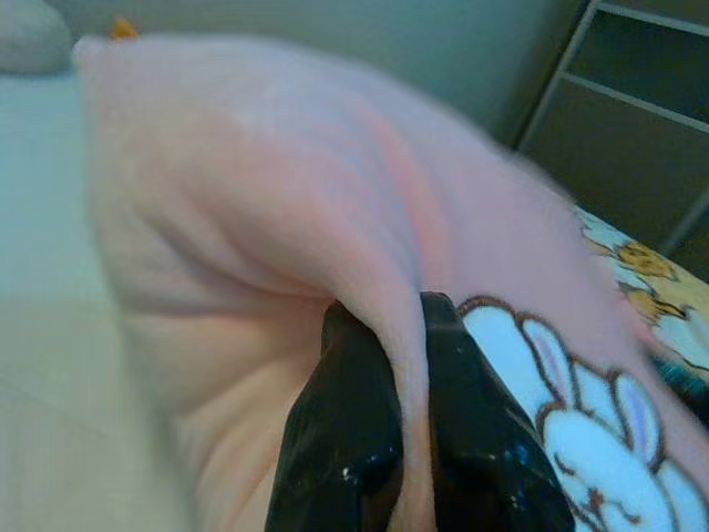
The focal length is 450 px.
Q: How far is the point at (267, 150) located from the point at (330, 167)? [inches]
A: 0.7
Q: Which is closer: the point at (330, 167), the point at (157, 512)?
A: point at (330, 167)
Q: what depth is the point at (30, 316) at
[inches]
A: 14.4
Q: I want to know how far the point at (492, 408) is from the camera. [inches]
A: 2.4
Q: The point at (442, 411) and the point at (146, 508): which one is nearer to the camera?
A: point at (442, 411)
Q: Looking at this photo, what's the depth of the point at (267, 150)? [inches]
A: 4.4
